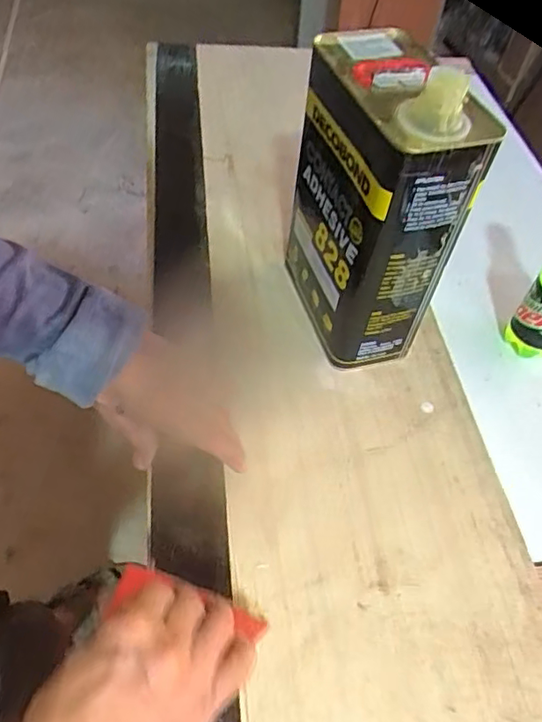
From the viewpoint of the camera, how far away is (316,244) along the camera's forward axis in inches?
20.49

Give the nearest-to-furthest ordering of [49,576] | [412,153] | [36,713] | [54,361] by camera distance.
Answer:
1. [36,713]
2. [412,153]
3. [54,361]
4. [49,576]

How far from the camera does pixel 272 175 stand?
70.7cm

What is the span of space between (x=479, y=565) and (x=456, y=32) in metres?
1.703

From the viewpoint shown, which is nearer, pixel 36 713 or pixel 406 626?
pixel 36 713

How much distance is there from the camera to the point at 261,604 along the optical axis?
16.67 inches

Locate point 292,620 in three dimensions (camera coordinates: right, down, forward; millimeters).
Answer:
(16, 189, 420)

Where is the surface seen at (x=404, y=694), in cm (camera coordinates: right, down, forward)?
(9.2, 23.0, 39.7)

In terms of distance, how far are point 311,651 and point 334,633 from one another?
2.1 centimetres

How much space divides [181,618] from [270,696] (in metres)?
0.105

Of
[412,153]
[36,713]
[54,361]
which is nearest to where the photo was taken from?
[36,713]

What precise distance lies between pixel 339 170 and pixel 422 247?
0.299 feet

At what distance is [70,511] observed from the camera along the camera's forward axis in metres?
1.308

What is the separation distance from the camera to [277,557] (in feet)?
1.468

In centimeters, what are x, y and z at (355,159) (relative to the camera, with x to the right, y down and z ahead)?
(6.3, -14.9, 42.6)

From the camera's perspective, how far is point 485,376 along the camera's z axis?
0.585m

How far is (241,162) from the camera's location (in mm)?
715

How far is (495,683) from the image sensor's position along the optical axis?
40.4 centimetres

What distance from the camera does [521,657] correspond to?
0.416 metres

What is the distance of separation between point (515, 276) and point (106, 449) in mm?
966

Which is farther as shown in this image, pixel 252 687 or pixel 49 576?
pixel 49 576

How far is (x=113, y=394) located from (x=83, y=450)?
94.0 centimetres

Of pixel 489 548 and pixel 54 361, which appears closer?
pixel 54 361
